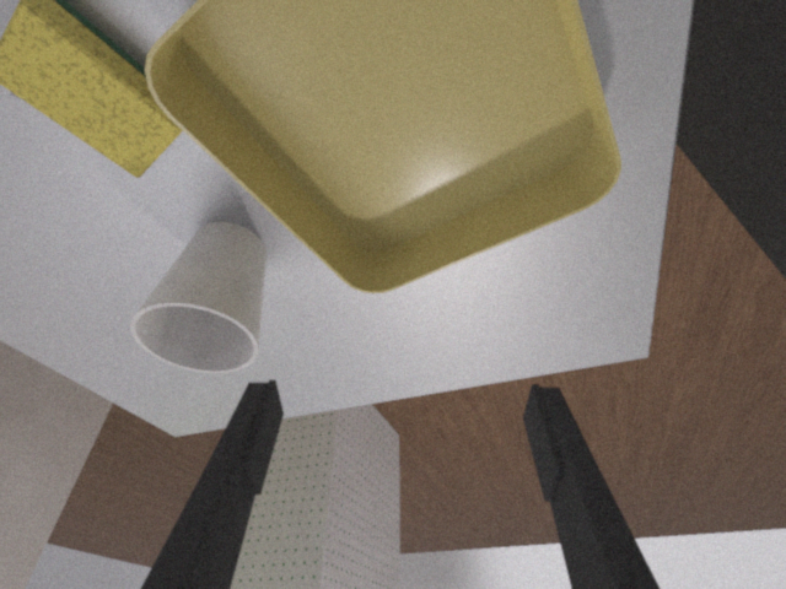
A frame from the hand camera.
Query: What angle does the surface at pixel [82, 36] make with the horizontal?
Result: 89 deg
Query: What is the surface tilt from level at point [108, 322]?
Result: 0 deg
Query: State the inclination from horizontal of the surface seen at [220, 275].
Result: 82 deg
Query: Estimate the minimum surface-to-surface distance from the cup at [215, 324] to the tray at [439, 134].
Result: 54 millimeters
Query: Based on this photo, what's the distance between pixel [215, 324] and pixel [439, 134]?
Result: 229 millimeters
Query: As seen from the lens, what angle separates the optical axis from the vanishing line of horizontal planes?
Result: 41 deg
